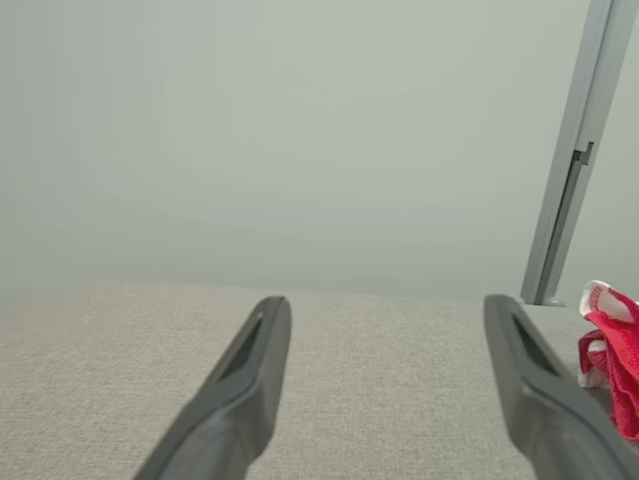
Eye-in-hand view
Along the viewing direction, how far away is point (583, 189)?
~71.6 cm.
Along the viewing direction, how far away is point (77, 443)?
~29.0 cm.
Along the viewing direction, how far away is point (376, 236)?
~76.0 cm.
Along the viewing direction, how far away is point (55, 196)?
~77.6 cm.
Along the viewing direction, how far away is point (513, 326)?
~8.8 cm.
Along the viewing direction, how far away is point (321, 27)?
~66.8 cm.
